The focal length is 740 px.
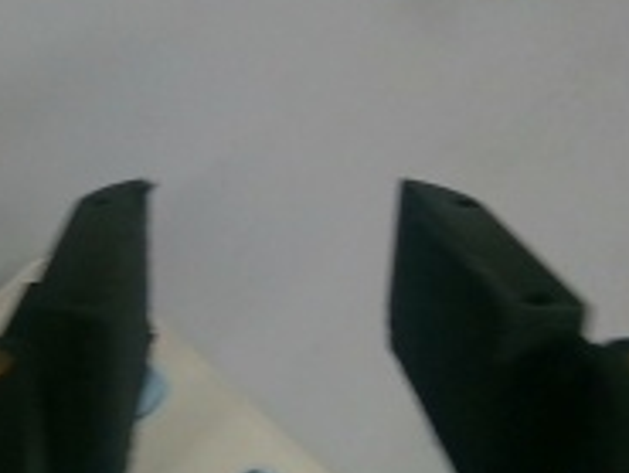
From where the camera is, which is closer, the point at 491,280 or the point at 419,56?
the point at 491,280

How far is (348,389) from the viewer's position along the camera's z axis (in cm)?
20.7

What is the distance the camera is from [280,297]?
0.689 ft

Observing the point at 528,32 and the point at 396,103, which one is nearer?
the point at 396,103

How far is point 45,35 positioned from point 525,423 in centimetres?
18.9

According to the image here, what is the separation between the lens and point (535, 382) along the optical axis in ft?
0.261

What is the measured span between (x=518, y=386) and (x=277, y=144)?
0.529 feet

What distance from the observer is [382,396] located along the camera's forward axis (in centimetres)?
21.0

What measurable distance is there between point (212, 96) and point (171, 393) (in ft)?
0.344

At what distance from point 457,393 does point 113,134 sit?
0.499 ft

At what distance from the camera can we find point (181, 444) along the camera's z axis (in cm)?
15.5

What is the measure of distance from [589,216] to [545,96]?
48 millimetres

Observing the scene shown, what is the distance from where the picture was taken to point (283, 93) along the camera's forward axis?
24.1cm

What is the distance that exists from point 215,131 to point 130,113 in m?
0.027

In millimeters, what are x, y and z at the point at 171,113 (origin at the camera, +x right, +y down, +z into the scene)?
(-44, -38, 222)

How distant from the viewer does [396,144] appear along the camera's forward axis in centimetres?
24.8

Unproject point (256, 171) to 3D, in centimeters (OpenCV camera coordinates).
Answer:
(-1.8, -2.0, 22.4)

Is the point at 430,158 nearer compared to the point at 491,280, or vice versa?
the point at 491,280

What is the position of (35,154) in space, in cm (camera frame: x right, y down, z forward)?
(-7.9, -2.3, 19.9)

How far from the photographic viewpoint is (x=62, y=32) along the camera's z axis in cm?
21.9

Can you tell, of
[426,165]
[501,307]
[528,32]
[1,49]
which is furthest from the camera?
[528,32]

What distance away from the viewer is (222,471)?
0.517 feet

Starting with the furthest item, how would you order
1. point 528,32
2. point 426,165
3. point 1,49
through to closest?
1. point 528,32
2. point 426,165
3. point 1,49
